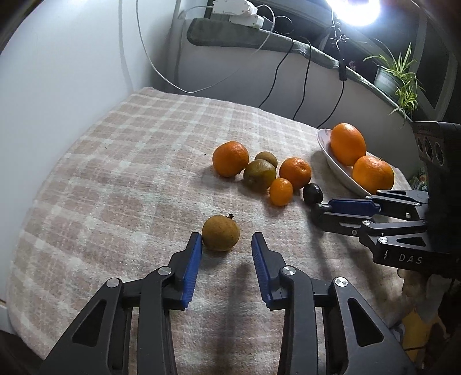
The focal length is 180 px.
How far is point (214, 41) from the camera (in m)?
0.345
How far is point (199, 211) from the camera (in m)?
0.150
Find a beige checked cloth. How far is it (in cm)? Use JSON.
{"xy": [122, 202], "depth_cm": 13.6}
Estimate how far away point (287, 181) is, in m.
0.174
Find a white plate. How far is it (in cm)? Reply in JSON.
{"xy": [341, 171], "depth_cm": 19.3}
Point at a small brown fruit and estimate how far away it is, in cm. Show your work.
Position in the image: (219, 231)
Edge pixels: (201, 234), (240, 232)
Size in pixels = √((240 - 201)² + (234 - 232)²) = 39 px
Real size ≈ 2.7 cm
Depth = focal length × real size / size in pixels = 180 × 2.7 / 39 = 12.5 cm
